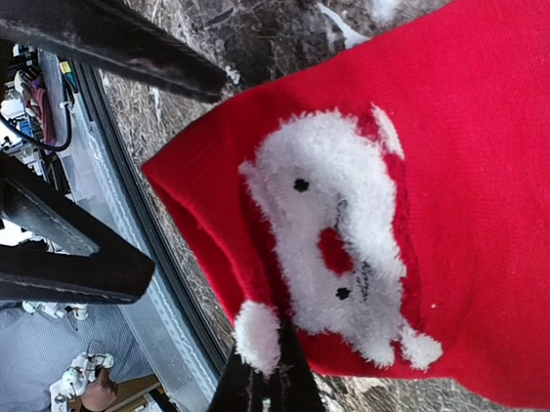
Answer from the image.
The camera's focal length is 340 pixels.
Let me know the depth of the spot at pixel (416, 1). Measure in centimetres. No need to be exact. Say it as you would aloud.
five centimetres

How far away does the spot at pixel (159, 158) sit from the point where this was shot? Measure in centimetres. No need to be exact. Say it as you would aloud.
seven centimetres

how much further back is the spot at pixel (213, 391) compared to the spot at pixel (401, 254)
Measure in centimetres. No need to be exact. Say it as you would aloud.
twenty centimetres

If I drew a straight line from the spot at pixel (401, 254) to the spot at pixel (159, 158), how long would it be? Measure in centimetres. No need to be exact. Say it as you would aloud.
five centimetres

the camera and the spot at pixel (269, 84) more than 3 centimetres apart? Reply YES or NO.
YES

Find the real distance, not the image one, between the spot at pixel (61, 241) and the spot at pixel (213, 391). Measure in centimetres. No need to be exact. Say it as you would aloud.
twenty-four centimetres

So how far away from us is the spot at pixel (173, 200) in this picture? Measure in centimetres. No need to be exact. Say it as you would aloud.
seven centimetres

